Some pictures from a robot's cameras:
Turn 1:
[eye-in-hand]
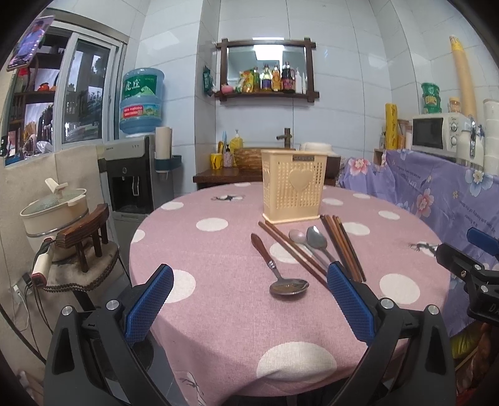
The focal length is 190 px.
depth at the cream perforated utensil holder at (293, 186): 395 millimeters
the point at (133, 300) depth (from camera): 67 millimeters
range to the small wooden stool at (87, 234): 354 millimeters
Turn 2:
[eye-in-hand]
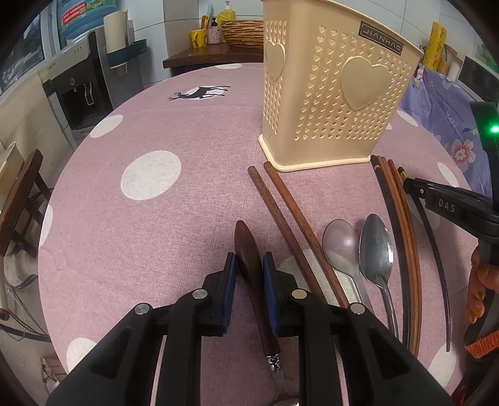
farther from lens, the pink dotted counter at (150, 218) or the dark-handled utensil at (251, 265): the pink dotted counter
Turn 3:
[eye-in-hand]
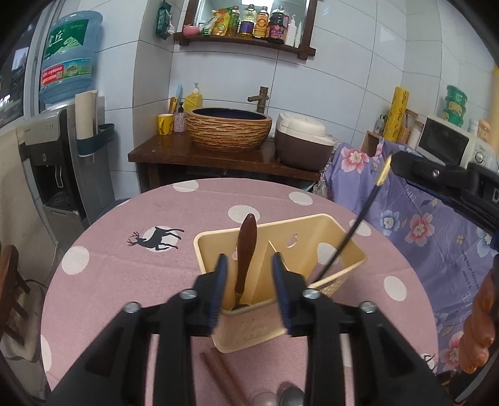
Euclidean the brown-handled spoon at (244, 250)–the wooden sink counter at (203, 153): 630 millimeters
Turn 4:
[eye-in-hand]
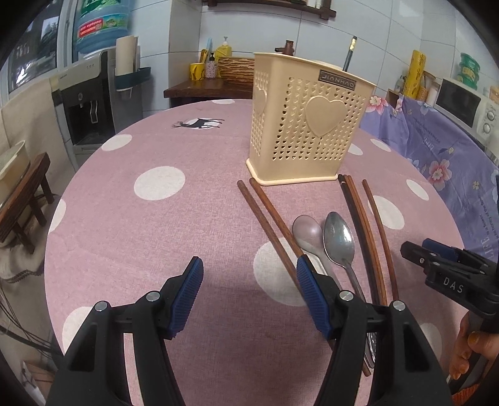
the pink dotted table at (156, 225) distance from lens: 177 millimeters
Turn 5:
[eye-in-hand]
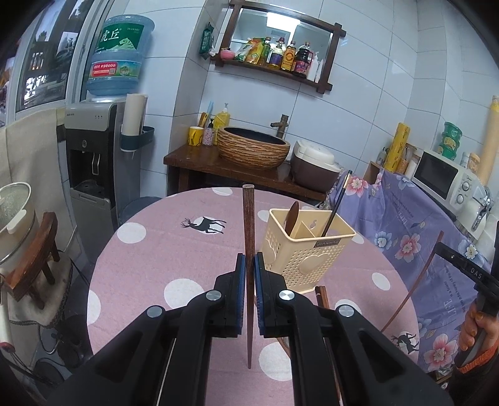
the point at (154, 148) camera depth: 840 millimeters
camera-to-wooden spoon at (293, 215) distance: 284 millimeters
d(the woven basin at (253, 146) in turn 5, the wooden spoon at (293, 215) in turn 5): 591 millimeters
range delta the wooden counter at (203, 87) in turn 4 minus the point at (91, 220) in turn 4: 516 millimeters
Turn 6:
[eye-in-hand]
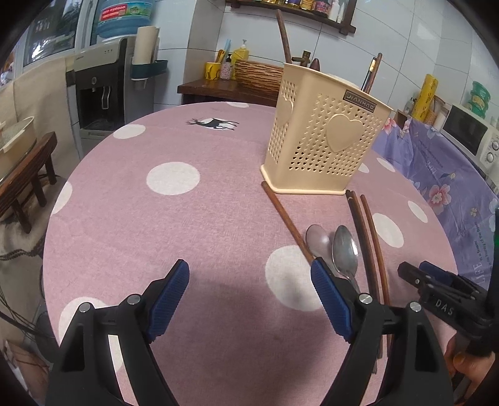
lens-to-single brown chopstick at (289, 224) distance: 203 millimeters
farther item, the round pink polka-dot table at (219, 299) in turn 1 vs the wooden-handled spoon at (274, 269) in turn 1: the wooden-handled spoon
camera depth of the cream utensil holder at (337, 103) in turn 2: 122 millimeters
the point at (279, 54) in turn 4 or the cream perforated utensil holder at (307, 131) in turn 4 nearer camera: the point at (279, 54) in turn 4
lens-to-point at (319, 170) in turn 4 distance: 246 millimeters
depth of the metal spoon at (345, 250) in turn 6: 173 millimeters
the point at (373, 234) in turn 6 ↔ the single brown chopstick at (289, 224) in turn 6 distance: 128 millimeters
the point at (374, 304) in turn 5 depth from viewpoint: 335 millimeters
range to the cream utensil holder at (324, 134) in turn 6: 188 millimeters
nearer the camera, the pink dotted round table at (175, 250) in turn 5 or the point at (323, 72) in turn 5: the pink dotted round table at (175, 250) in turn 5
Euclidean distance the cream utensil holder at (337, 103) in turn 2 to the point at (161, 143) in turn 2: 191 millimeters
